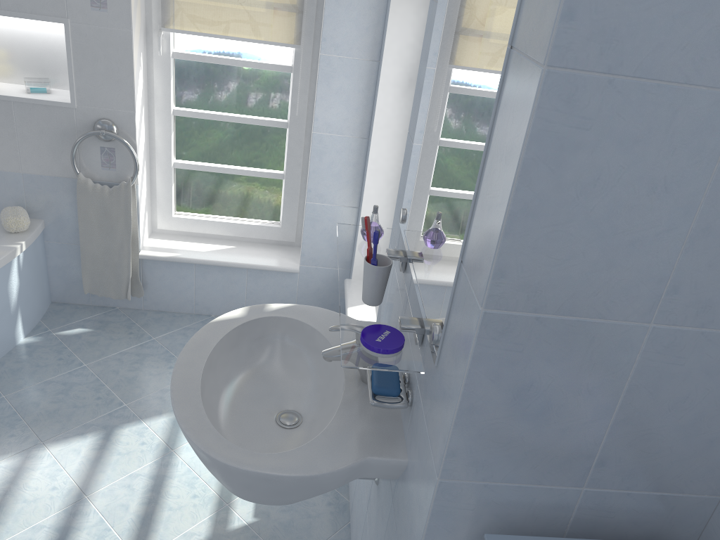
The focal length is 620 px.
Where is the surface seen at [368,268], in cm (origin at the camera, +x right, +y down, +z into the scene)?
(2, 0, 124)

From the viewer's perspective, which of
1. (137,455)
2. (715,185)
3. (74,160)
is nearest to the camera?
(715,185)

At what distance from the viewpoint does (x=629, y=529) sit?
1.11m

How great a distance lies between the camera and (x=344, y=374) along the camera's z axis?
1.52m

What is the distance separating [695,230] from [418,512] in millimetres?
679

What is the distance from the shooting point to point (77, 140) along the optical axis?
2.67 metres

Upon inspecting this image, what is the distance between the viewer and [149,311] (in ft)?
10.3

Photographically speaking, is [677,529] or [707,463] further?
[677,529]

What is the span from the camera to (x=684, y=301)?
2.92 feet

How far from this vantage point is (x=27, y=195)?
9.27 ft

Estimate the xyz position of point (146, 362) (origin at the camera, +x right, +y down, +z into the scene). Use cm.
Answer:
(-95, 41, 277)

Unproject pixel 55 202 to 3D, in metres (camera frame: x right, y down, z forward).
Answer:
(-1.39, -0.31, 2.85)

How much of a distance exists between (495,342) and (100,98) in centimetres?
232

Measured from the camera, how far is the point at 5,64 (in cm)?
274

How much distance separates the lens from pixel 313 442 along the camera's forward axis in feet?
4.26

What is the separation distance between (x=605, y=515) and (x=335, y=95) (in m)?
2.05

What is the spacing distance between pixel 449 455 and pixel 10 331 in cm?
237

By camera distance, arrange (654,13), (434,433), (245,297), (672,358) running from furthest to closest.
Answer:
1. (245,297)
2. (434,433)
3. (672,358)
4. (654,13)

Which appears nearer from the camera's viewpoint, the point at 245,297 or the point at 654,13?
the point at 654,13

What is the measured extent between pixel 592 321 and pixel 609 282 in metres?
0.07

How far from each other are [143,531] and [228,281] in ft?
4.35

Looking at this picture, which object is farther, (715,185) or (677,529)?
(677,529)

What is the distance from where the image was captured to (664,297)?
2.90ft
